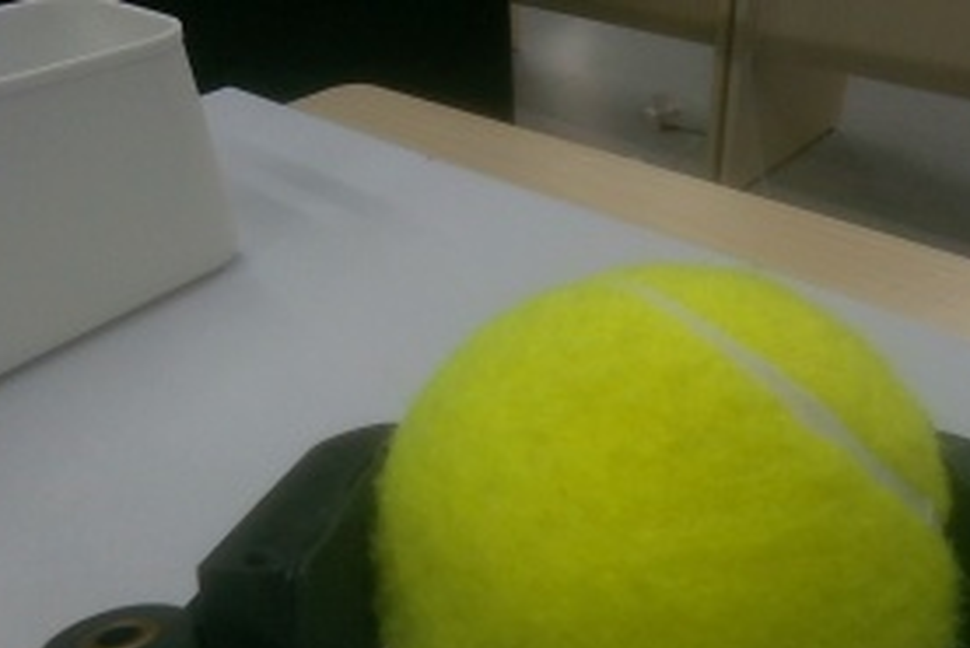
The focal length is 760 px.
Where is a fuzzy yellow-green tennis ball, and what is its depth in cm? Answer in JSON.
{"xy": [667, 562], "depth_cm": 6.7}
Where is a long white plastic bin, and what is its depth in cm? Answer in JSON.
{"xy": [36, 211], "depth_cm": 26.3}
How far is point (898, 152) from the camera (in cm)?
199.3
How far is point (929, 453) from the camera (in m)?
0.079
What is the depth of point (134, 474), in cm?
24.4
